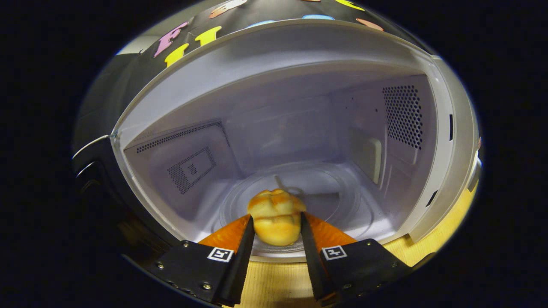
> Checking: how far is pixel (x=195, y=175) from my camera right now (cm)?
Approx. 20.3 centimeters.
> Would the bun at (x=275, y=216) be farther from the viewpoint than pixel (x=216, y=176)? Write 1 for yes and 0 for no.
0
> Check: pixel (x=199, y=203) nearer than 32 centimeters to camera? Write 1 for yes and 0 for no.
1
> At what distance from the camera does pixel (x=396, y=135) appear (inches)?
Approx. 3.6 inches.
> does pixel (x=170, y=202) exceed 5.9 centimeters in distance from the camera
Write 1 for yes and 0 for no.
1
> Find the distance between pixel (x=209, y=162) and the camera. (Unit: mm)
Approx. 252 millimeters.
